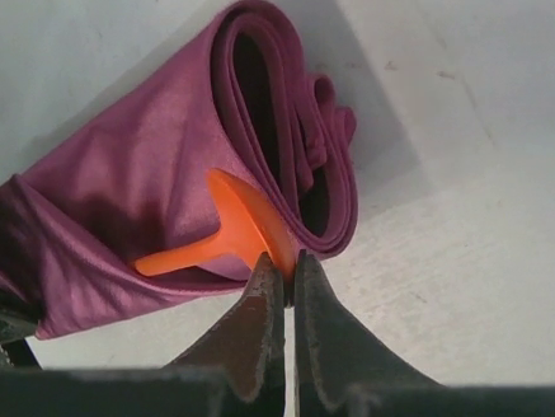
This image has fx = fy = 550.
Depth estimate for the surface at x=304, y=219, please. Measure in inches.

7.5 inches

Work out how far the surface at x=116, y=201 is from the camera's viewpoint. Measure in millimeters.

244 millimeters

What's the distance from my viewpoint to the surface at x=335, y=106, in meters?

0.193 meters

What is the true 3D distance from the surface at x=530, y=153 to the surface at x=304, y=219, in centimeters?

7.7 centimeters

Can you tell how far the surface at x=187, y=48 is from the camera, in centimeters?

19.0 centimeters

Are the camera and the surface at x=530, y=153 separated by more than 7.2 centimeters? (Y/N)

Y

